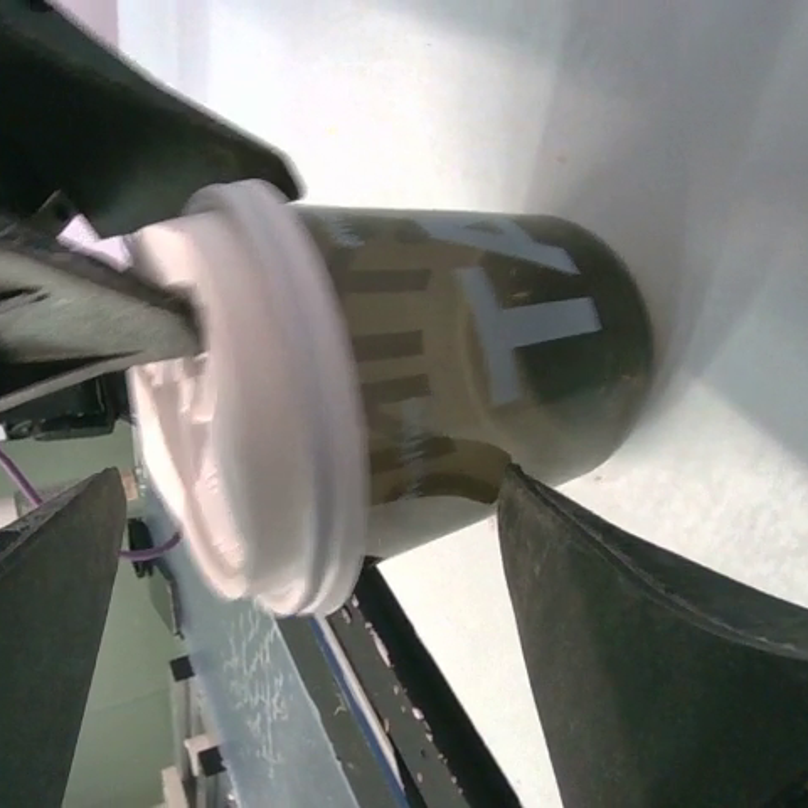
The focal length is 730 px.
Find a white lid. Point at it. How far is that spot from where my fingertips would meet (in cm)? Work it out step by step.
Where the fingertips would meet: at (310, 487), depth ≈ 14.9 cm
White lid: at (249, 408), depth ≈ 11.7 cm
Forward = object depth - fingertip depth = 11.7 - 14.9 = -3.2 cm
Right of the fingertips ≈ -0.9 cm
Down from the fingertips ≈ -1.6 cm
Distance = √(forward² + right² + down²) = √((-3.2)² + (-0.9)² + (-1.6)²) = 3.7 cm
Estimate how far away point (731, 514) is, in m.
0.155
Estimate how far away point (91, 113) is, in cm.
18.4
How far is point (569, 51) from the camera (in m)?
0.174
